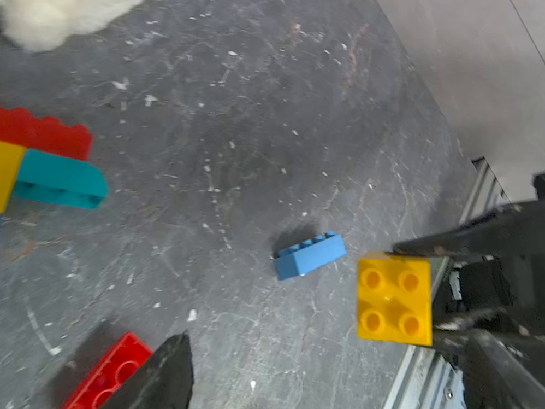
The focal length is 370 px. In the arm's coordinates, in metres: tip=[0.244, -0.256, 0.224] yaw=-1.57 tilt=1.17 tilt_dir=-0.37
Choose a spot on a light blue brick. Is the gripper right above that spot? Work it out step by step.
Light blue brick: at (309, 255)
Spot straight below the gripper: (113, 383)
Error right in the image ≈ 0.128 m
Error up in the image ≈ 0.094 m
Image right, in the arm's axes = (cos(yaw), sin(yaw)) = (cos(-1.57), sin(-1.57)) = (0.001, -1.000)
Image up, in the arm's axes = (-sin(yaw), cos(yaw)) = (1.000, 0.001)
Move = error right × image right + error up × image up = 0.128 × (0.001, -1.000) + 0.094 × (1.000, 0.001) = (0.094, -0.128) m
New position = tip + move = (0.244, -0.256) + (0.094, -0.128) = (0.338, -0.384) m
Length of the move = √(0.094² + (-0.128)²) = 0.159 m
Lined up (within 0.02 m)? 0.159 ≥ 0.02, so no
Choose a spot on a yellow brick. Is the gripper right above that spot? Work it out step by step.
Yellow brick: at (394, 297)
Spot straight below the gripper: (113, 383)
Error right in the image ≈ 0.052 m
Error up in the image ≈ 0.024 m
Image right, in the arm's axes = (cos(yaw), sin(yaw)) = (cos(-1.57), sin(-1.57)) = (0.001, -1.000)
Image up, in the arm's axes = (-sin(yaw), cos(yaw)) = (1.000, 0.001)
Move = error right × image right + error up × image up = 0.052 × (0.001, -1.000) + 0.024 × (1.000, 0.001) = (0.024, -0.052) m
New position = tip + move = (0.244, -0.256) + (0.024, -0.052) = (0.268, -0.308) m
Length of the move = √(0.024² + (-0.052)²) = 0.057 m
Lined up (within 0.02 m)? 0.057 ≥ 0.02, so no
